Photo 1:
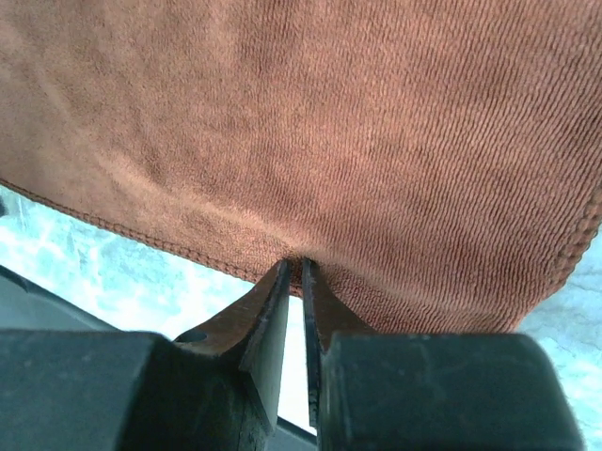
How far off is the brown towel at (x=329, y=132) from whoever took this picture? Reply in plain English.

The brown towel at (x=329, y=132) lies at roughly 11.5 centimeters from the camera.

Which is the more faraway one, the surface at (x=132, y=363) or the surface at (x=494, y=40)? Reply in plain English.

Of the surface at (x=132, y=363) and the surface at (x=494, y=40), the more remote from the camera is the surface at (x=494, y=40).

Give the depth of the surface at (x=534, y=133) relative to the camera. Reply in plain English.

The distance between the lens and the surface at (x=534, y=133) is 9.4 centimeters.

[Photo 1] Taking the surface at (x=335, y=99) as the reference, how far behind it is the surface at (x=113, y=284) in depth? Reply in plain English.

The depth of the surface at (x=113, y=284) exceeds that of the surface at (x=335, y=99) by 10.9 centimeters.

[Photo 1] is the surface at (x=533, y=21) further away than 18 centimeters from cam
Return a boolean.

false

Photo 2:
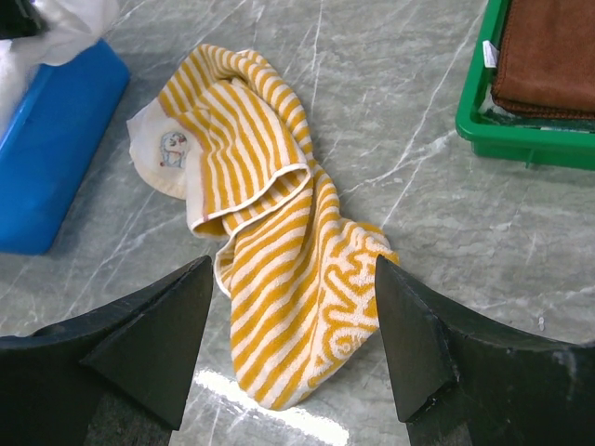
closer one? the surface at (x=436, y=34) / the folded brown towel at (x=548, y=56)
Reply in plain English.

Out of the surface at (x=436, y=34) and the folded brown towel at (x=548, y=56), closest to the camera is the folded brown towel at (x=548, y=56).

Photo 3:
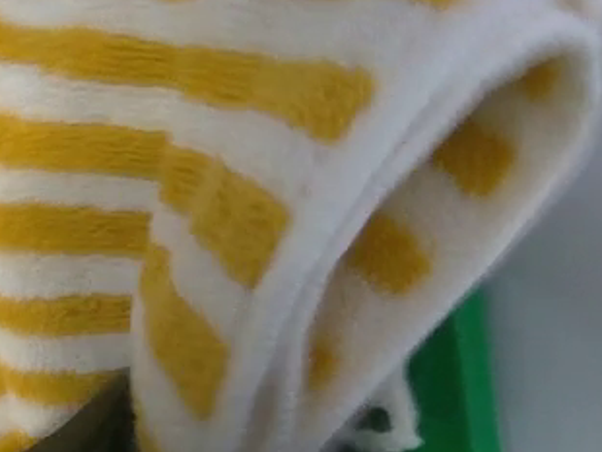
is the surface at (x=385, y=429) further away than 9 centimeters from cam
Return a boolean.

true

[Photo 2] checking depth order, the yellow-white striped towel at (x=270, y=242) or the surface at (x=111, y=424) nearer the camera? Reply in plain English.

When the yellow-white striped towel at (x=270, y=242) and the surface at (x=111, y=424) are compared by distance to the camera, the closer is the surface at (x=111, y=424).

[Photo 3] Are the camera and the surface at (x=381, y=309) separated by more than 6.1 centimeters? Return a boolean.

true

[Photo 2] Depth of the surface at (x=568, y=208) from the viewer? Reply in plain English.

From where the picture was taken, the surface at (x=568, y=208) is about 30.8 centimeters away.

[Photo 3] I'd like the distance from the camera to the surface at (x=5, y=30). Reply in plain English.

The range from the camera to the surface at (x=5, y=30) is 16.0 centimeters.

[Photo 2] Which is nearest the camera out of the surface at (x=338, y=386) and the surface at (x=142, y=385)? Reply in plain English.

In the comparison between the surface at (x=338, y=386) and the surface at (x=142, y=385), the closer to the camera is the surface at (x=142, y=385).

